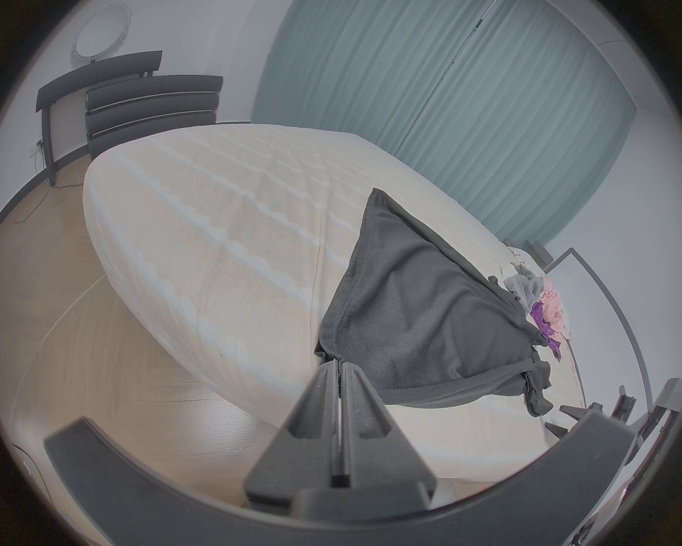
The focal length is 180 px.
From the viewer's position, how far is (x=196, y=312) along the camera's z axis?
0.128 metres

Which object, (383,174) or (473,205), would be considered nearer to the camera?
(383,174)

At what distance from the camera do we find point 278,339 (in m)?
0.142

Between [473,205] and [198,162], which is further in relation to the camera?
[473,205]

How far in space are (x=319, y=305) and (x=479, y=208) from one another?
1830mm

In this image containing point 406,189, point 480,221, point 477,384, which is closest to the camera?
point 477,384

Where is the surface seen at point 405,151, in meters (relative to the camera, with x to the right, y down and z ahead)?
(0.560, -1.019, 1.340)

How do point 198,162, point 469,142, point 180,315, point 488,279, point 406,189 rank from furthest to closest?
point 469,142
point 406,189
point 488,279
point 198,162
point 180,315

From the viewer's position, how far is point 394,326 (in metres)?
0.185

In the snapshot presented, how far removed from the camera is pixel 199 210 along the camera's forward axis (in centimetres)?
17.6

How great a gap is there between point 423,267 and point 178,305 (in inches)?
12.75

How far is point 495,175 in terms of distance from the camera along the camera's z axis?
1135 mm

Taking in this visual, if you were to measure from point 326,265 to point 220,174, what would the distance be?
0.217 meters

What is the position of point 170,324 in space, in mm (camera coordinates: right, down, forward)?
(-158, 49, 132)

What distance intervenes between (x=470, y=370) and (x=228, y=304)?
0.923 feet

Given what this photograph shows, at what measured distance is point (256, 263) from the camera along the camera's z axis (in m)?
0.173

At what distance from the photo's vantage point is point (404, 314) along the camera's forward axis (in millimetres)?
201

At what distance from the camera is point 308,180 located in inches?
12.80

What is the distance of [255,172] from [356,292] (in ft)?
0.849

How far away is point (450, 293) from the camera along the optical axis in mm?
267

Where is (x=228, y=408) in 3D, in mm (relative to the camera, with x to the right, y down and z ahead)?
(-285, 349, 364)

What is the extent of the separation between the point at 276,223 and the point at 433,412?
0.270m
